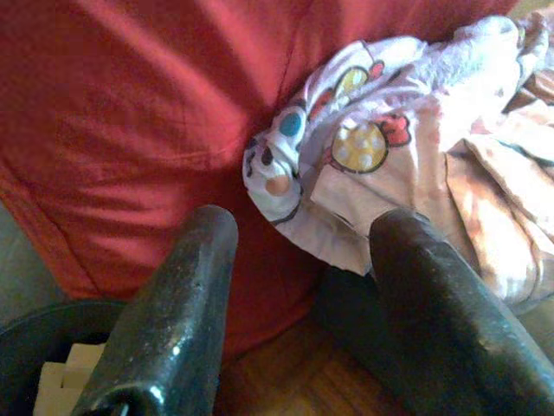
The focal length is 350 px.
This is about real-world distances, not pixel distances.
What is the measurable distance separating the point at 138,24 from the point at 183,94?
2.73 inches

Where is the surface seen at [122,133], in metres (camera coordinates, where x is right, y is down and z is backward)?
(-0.123, -0.059, -0.276)

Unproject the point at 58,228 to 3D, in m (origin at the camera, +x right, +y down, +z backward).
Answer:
(-0.207, 0.019, -0.328)

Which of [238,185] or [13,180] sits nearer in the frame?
[13,180]

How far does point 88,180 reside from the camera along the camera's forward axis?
295mm

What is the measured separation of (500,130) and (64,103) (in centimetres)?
42.5

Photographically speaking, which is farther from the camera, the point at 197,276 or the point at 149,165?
the point at 149,165

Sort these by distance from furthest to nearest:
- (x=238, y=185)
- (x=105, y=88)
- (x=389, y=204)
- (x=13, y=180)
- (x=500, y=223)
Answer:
(x=238, y=185), (x=389, y=204), (x=500, y=223), (x=13, y=180), (x=105, y=88)

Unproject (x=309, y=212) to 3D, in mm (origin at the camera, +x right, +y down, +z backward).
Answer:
(38, 5, -408)

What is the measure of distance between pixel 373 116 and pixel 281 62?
12.2 cm

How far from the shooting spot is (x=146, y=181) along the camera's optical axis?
33.2cm

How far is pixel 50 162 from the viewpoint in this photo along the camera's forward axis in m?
0.268

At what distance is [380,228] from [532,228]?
0.296 metres

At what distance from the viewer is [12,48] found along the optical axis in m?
0.199

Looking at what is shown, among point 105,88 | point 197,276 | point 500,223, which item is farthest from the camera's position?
point 500,223

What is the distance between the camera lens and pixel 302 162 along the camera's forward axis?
406mm

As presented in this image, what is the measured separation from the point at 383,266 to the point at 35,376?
1.724ft

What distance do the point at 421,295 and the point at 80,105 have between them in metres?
0.255

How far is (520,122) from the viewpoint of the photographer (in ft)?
1.338

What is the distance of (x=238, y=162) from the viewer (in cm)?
40.3

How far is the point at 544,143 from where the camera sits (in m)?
0.355

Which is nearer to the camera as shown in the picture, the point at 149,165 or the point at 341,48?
the point at 149,165

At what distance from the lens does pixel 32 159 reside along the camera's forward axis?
261 mm
